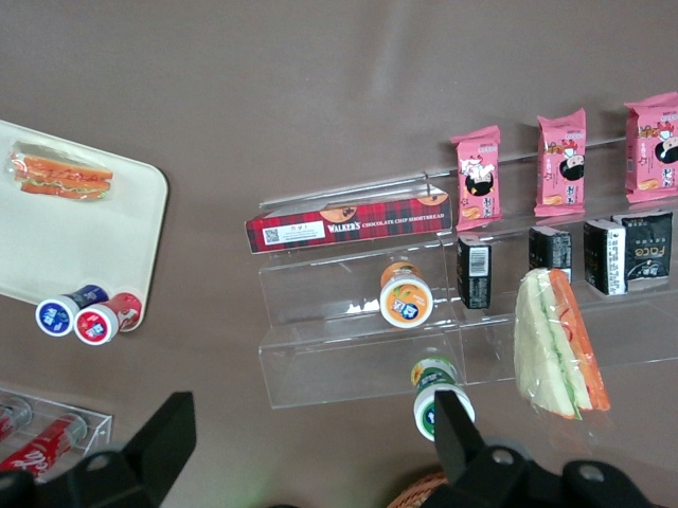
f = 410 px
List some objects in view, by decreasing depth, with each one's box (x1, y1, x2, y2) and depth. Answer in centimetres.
1. clear acrylic display stand: [0, 388, 112, 482]; 68.7 cm
2. white tray: [0, 121, 167, 324]; 63.0 cm
3. wrapped sandwich: [11, 143, 113, 200]; 51.4 cm
4. pink snack packet: [451, 125, 502, 232]; 49.2 cm
5. pink snack packet: [535, 109, 586, 217]; 48.1 cm
6. pink snack packet: [625, 92, 678, 203]; 47.2 cm
7. red plaid cookie box: [246, 184, 451, 253]; 46.7 cm
8. small black box: [612, 212, 673, 282]; 44.2 cm
9. small black box: [457, 235, 492, 309]; 43.9 cm
10. small black box: [529, 226, 572, 283]; 43.3 cm
11. small black box: [584, 220, 627, 295]; 42.8 cm
12. white plastic bottle: [379, 261, 433, 328]; 42.5 cm
13. white plastic bottle: [411, 357, 475, 441]; 42.1 cm
14. wrapped sandwich: [514, 269, 610, 419]; 36.6 cm

